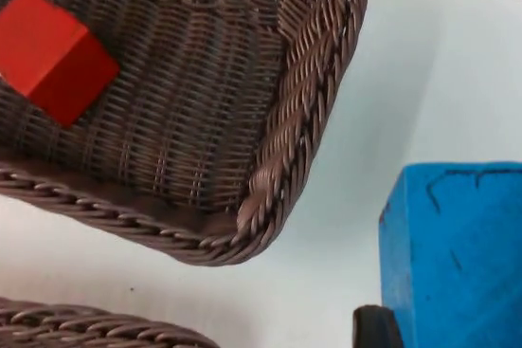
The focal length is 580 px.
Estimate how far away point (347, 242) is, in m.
0.345
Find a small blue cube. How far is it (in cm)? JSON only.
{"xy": [491, 245], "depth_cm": 8.9}
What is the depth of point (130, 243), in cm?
35.2
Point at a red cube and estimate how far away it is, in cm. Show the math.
Location: (48, 57)
Endpoints: (16, 90), (77, 21)
Size in the image = √((77 − 16)² + (90 − 21)²) = 92 px
Physical size ≈ 4.9 cm
Depth = focal length × physical size ÷ size in the image = 580 × 4.9 ÷ 92 = 30.9 cm
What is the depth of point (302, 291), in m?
0.338
